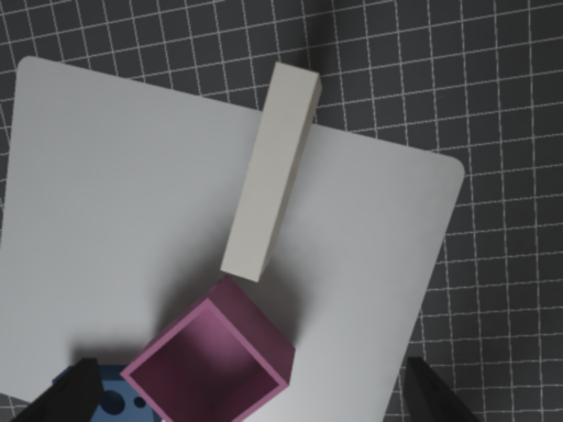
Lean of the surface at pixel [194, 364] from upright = 90°
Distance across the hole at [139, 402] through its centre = 1.3 cm
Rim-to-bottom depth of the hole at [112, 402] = 1.5 cm
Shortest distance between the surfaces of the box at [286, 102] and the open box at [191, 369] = 3.6 cm
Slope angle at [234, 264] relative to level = 0°
